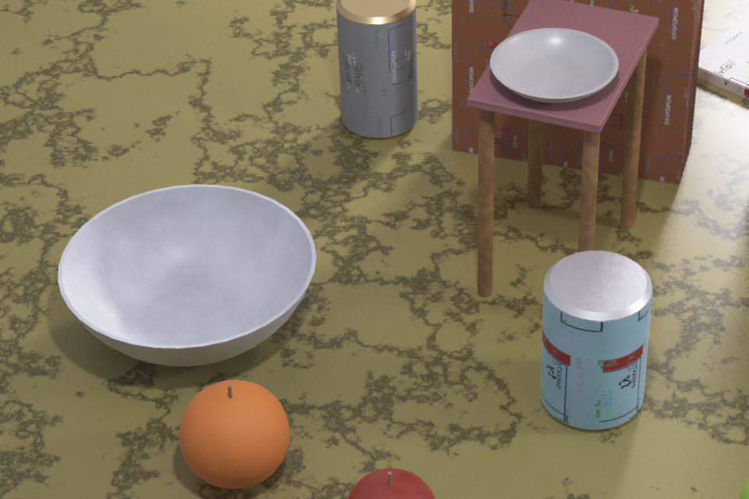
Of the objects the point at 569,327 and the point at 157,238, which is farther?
the point at 157,238

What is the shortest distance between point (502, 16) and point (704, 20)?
1.046 feet

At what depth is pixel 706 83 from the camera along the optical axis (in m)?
1.677

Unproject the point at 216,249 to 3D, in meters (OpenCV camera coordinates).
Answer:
(-0.124, 0.000, 1.488)

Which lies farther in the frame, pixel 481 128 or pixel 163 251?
pixel 163 251

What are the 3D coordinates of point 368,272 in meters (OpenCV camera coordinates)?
(-0.005, 0.018, 1.488)

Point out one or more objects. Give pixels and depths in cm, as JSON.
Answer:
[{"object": "can", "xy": [378, 66], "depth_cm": 157.5}]

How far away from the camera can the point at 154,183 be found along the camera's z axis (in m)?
1.587

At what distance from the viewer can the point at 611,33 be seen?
1.398m

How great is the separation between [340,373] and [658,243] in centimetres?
28.7

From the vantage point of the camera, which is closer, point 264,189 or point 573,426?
point 573,426

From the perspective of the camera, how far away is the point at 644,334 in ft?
4.288

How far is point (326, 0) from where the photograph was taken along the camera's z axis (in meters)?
1.805

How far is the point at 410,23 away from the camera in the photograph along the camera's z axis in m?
1.567

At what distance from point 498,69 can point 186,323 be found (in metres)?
0.310

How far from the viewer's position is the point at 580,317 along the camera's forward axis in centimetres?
127.8

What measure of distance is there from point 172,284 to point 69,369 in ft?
0.373

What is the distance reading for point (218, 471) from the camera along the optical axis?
4.182ft
